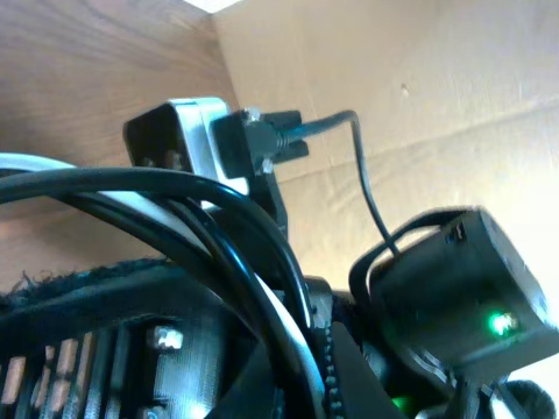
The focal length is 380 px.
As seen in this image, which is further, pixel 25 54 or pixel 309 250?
pixel 309 250

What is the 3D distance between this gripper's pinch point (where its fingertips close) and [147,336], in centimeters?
4.4

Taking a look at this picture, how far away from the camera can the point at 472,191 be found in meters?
0.77

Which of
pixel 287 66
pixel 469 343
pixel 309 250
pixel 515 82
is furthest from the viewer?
pixel 309 250

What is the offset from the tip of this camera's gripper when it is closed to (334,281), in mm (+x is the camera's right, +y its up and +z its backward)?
(129, -140, -819)

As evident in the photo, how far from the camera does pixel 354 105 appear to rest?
0.81 metres

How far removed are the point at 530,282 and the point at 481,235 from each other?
0.03m

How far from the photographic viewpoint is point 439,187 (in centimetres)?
78.9

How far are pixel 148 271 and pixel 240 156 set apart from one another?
51 millimetres

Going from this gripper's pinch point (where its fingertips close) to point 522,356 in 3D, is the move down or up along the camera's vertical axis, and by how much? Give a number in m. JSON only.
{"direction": "down", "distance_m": 0.025}

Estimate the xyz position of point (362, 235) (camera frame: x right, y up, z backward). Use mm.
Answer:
(194, -61, -869)

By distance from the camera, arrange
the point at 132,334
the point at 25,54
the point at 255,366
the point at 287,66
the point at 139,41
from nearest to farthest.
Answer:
the point at 255,366 → the point at 132,334 → the point at 25,54 → the point at 139,41 → the point at 287,66

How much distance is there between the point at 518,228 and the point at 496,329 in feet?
2.48

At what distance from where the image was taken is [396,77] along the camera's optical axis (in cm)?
76.6

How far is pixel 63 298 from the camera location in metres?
0.10

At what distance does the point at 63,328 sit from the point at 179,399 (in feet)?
0.12

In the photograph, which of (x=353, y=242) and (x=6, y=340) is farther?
(x=353, y=242)

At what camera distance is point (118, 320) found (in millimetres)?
100

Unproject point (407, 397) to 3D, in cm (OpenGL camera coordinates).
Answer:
(6.1, -9.1, -17.7)

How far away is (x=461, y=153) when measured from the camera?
2.488 ft

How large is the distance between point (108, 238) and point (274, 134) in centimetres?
38.8

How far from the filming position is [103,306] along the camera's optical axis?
100 mm

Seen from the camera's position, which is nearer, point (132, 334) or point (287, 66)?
point (132, 334)

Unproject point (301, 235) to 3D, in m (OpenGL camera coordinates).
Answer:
(0.054, -0.063, -0.918)

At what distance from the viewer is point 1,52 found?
0.41 m

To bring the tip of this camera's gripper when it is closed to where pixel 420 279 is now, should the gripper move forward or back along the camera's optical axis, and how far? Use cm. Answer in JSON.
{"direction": "forward", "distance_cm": 5.7}

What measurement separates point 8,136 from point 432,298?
423mm
